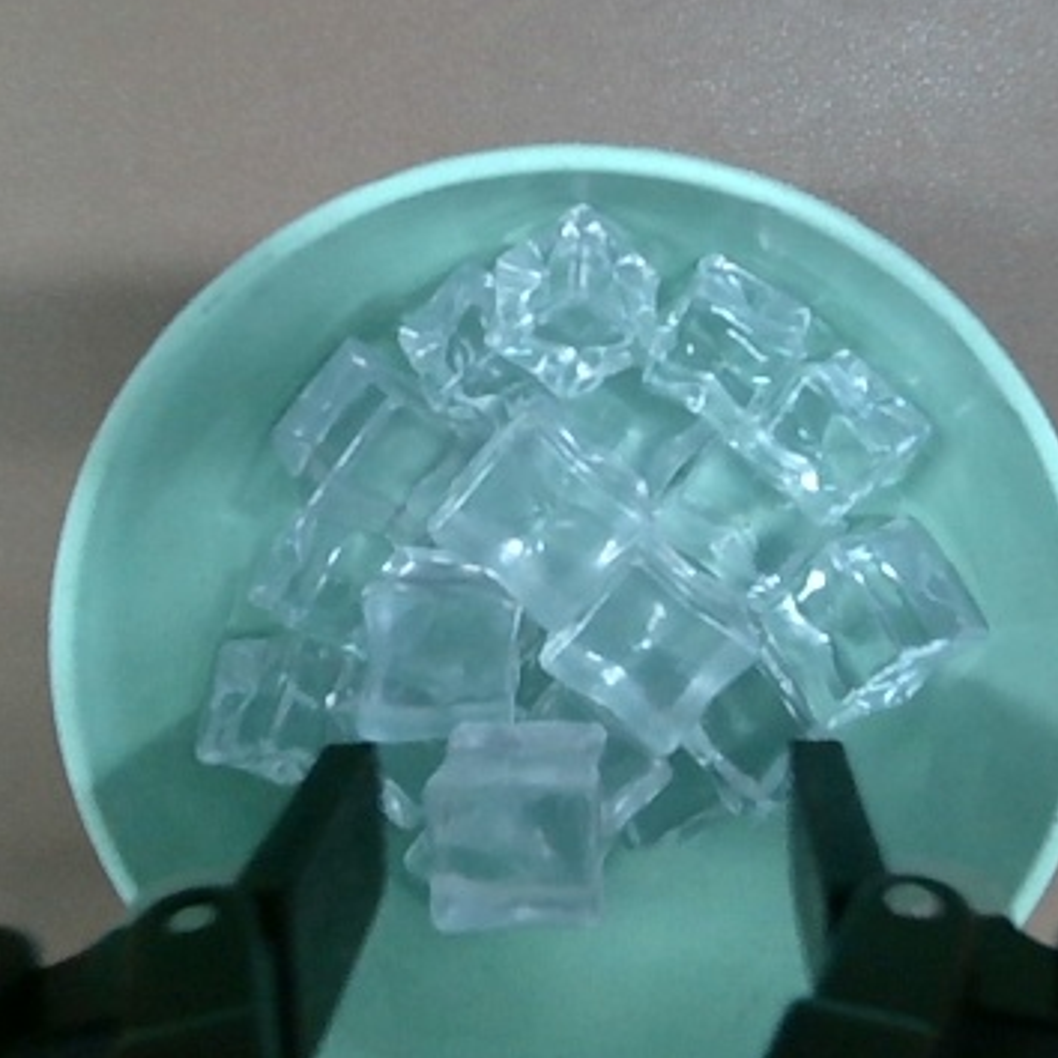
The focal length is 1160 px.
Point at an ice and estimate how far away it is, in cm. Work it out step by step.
Pixel: (515, 856)
Edge pixels: (514, 724), (514, 925)
Apparent size = 925 - 724 = 201 px
True size ≈ 3.0 cm
Distance from the camera = focal length × true size / apparent size = 1160 × 3.0 / 201 = 17.3 cm
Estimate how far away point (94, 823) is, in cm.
14.8
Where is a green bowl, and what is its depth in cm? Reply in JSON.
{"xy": [661, 996], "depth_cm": 17.1}
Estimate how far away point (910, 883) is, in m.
0.114
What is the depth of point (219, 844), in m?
0.163
